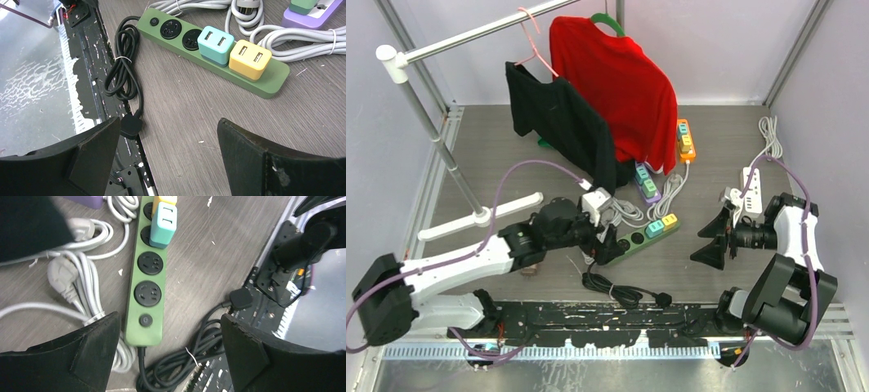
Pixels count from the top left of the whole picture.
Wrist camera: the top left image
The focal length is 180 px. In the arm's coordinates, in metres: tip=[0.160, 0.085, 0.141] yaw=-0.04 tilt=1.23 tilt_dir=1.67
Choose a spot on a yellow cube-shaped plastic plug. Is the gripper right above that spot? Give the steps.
Yellow cube-shaped plastic plug: at (250, 61)
Where the gripper would land: (200, 138)
Offset right in the image ≈ 0.077 m
Offset up in the image ≈ 0.073 m
Image right, in the arm's axes = (cos(yaw), sin(yaw)) = (cos(-0.04), sin(-0.04)) = (0.999, -0.040)
Image up, in the arm's axes = (-sin(yaw), cos(yaw)) = (0.040, 0.999)
Move = offset right · image right + offset up · image up = 0.077 · (0.999, -0.040) + 0.073 · (0.040, 0.999) = (0.080, 0.070) m
Goal = tip + move = (0.160, 0.085) + (0.080, 0.070) = (0.240, 0.155) m
Length of the move = √(0.080² + 0.070²) = 0.106 m
Lined up (within 0.02 m)? 0.106 ≥ 0.02, so no
